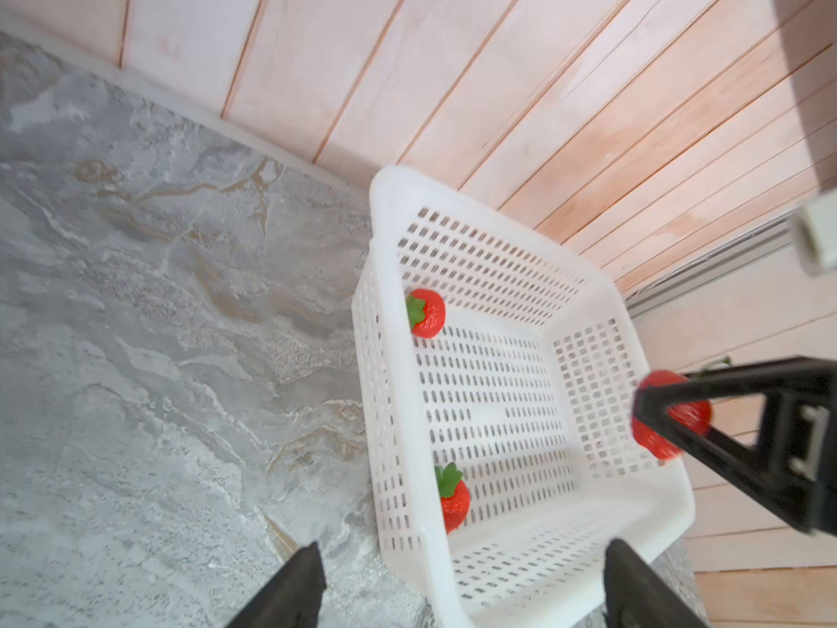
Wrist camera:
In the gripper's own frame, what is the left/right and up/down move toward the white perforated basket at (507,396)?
The sideways and vertical offset from the gripper's axis to the white perforated basket at (507,396) is 4.7 cm right and 13.6 cm down.
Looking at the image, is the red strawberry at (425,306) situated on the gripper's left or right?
Going by the photo, left.
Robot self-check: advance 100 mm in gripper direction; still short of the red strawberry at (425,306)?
Yes
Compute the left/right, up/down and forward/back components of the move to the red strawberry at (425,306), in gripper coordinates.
In the end effector's own frame, reaching the red strawberry at (425,306) takes a move of 3.0 cm left, 2.5 cm down and 22.4 cm forward.
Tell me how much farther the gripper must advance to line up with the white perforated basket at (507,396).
About 26.8 cm along the axis.
